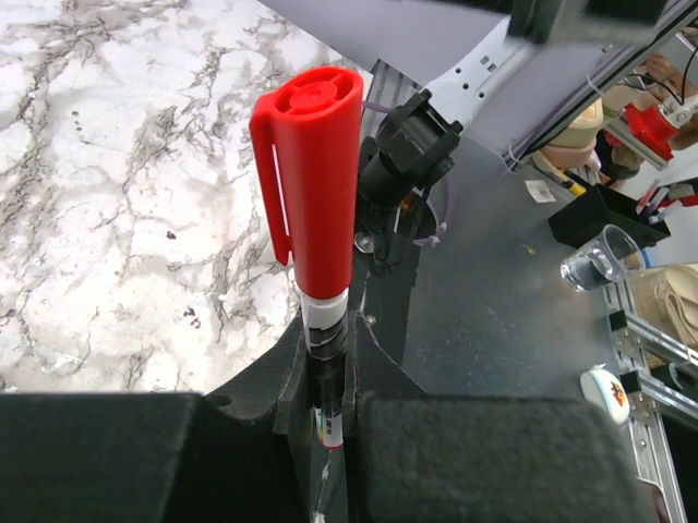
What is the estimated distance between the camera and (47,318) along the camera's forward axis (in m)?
0.32

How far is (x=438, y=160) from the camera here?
17.66 inches

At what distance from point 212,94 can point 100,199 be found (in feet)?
0.67

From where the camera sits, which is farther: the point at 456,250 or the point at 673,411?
the point at 673,411

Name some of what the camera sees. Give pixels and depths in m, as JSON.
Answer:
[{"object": "slim whitish pen", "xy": [326, 341], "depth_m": 0.103}, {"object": "stubby red plastic cap", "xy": [309, 185], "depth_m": 0.058}]

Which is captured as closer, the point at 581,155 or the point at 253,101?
the point at 253,101

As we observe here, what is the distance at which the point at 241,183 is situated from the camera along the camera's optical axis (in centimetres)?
47.0

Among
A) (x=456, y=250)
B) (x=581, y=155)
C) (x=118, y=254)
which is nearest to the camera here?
(x=118, y=254)

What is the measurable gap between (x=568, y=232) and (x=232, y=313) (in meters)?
0.60

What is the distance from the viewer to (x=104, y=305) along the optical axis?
34.3cm

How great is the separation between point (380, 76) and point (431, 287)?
1.283ft

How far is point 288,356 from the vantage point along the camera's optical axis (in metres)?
0.10

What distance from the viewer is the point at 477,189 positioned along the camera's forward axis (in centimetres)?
69.8

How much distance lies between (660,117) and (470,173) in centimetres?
87.1

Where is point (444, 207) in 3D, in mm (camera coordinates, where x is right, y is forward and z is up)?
(136, 632, 88)

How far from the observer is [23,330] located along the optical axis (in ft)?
1.01

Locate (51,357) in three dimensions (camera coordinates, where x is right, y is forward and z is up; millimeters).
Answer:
(-220, 309, -67)

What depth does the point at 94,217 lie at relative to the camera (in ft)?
1.22
